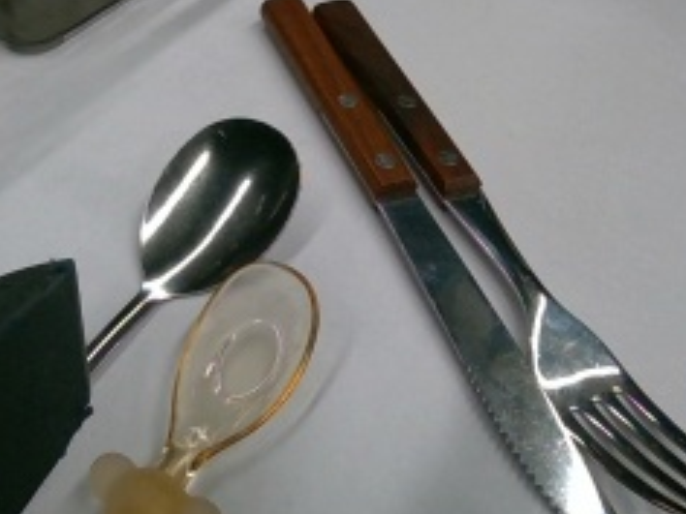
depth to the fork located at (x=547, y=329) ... 6 inches.
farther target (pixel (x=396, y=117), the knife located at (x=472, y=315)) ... Pixel (x=396, y=117).
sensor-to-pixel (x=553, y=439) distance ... 6 inches.
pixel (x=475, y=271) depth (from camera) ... 7 inches.
